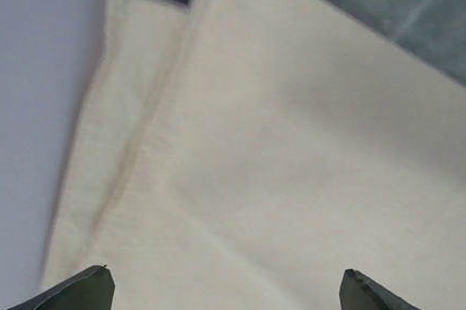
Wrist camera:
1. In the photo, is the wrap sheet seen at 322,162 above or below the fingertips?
above
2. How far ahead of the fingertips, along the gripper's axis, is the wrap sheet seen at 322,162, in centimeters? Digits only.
10.4
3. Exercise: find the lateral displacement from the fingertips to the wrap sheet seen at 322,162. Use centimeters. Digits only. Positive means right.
4.8
